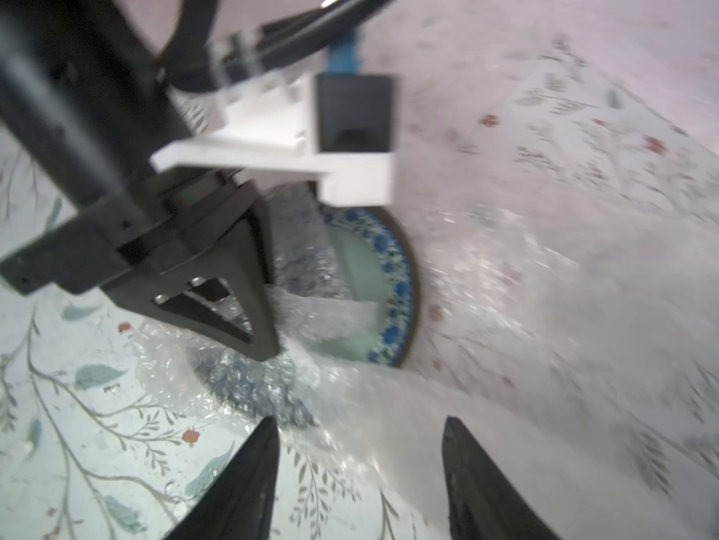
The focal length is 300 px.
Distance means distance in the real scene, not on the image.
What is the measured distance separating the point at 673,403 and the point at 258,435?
249mm

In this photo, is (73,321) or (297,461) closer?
(297,461)

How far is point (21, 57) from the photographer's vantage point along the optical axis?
0.307 ft

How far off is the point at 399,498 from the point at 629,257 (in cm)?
22.7

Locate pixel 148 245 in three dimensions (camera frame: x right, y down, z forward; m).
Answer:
(-0.077, -0.008, 0.111)

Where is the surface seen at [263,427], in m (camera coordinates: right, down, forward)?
(-0.028, 0.042, 0.088)

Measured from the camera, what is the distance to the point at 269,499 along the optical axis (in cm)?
8.8

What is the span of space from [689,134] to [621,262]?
0.15 m

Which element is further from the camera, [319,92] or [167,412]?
[167,412]

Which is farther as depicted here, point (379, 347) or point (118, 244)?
point (379, 347)

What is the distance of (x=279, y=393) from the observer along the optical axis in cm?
19.0

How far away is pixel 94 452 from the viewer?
0.18 meters

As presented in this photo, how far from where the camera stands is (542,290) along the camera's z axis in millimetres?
215

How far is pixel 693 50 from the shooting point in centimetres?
29.3

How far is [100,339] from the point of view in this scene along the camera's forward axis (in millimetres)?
203

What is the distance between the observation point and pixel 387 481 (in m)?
0.17

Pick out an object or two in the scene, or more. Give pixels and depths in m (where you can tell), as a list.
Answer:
- clear bubble wrap [517,304]
- teal-blue dinner plate [384,285]: 0.216 m

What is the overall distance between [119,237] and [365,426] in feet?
0.50
